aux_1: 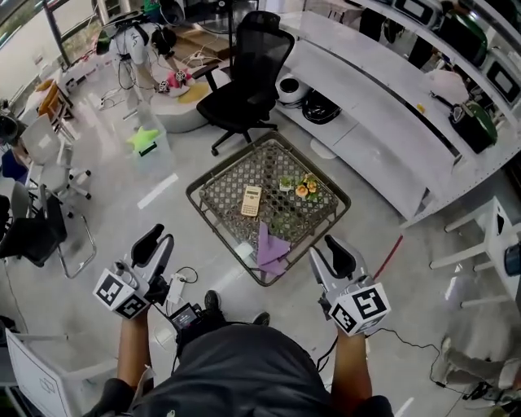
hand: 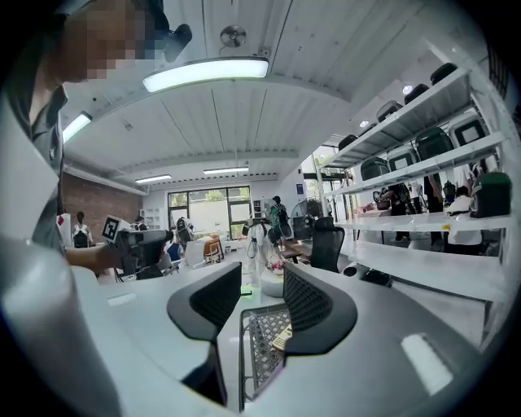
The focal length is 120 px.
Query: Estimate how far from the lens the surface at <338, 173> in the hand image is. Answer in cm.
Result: 621cm
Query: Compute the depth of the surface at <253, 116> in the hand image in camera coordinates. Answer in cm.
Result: 184cm
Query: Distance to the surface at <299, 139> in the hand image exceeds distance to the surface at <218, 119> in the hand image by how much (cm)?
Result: 85cm
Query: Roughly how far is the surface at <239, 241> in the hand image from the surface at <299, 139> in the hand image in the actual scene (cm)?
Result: 375cm
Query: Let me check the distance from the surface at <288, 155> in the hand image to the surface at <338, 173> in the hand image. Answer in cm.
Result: 479cm
